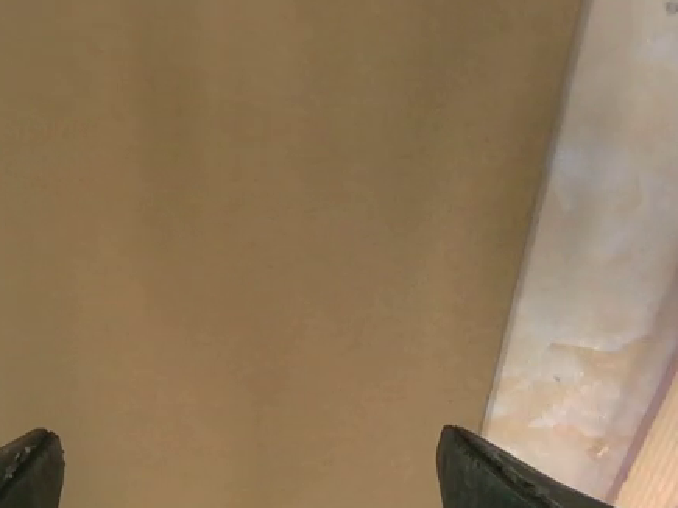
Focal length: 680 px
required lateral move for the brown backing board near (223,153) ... left
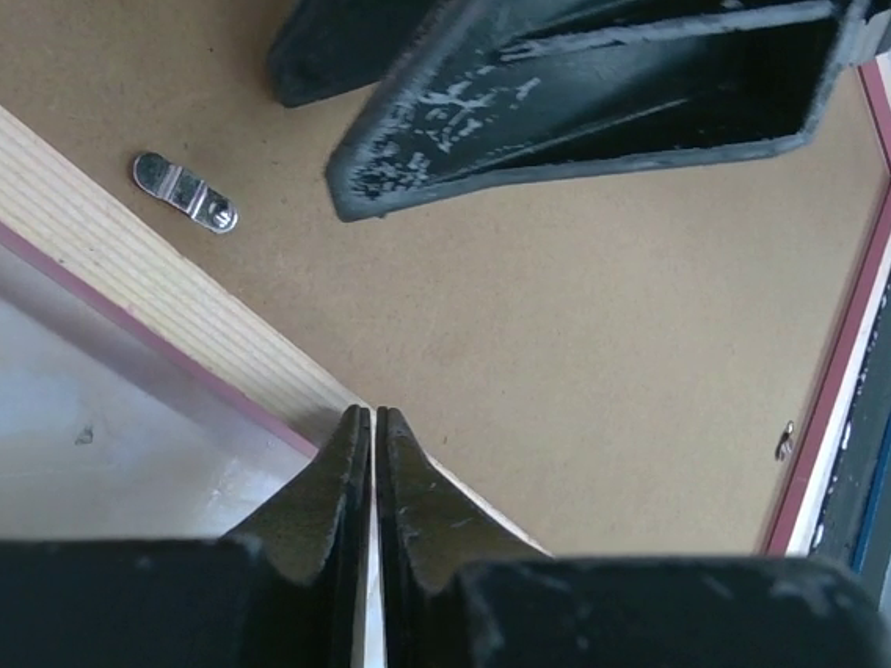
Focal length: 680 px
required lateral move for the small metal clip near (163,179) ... left
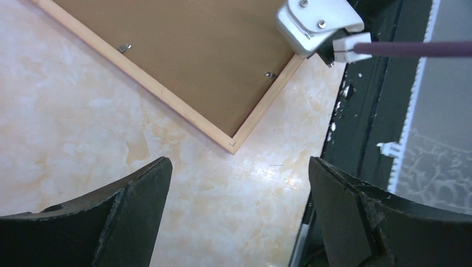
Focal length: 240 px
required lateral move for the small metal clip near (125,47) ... left
